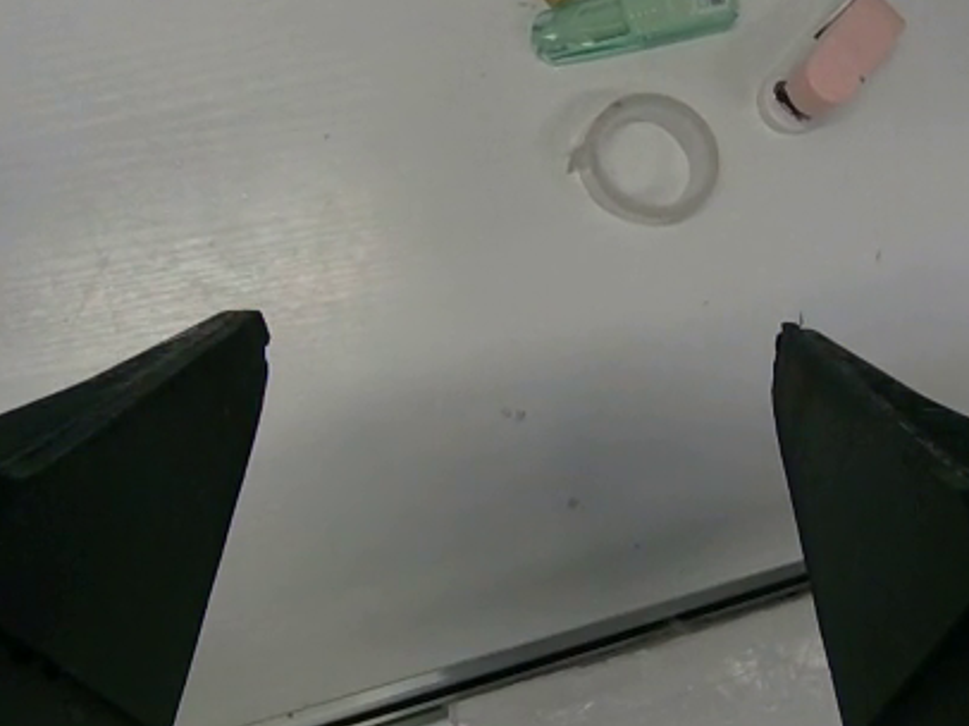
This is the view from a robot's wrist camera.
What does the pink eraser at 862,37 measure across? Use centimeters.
about 2.4 cm
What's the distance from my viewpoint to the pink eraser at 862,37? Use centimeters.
about 36.1 cm
